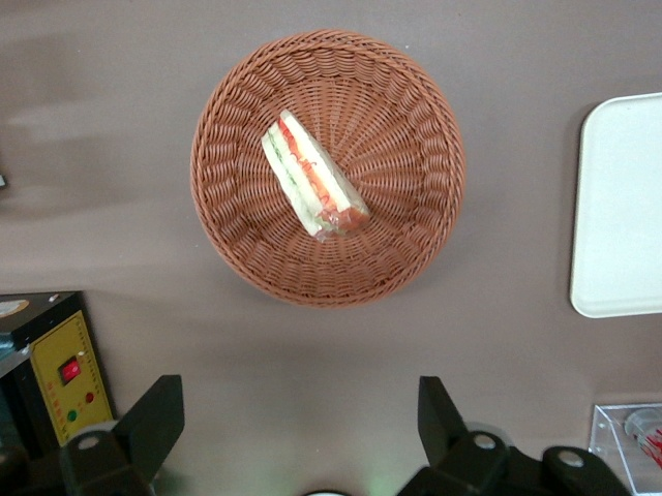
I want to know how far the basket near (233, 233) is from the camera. 46.8 cm.
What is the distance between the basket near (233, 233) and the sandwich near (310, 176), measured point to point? 14.0 cm.
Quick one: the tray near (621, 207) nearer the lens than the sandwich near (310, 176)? Nope.
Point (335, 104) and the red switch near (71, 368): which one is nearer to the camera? Point (335, 104).
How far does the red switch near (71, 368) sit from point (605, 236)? 68.9 cm.
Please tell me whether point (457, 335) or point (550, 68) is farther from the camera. Point (457, 335).
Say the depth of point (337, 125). 44.7 cm.
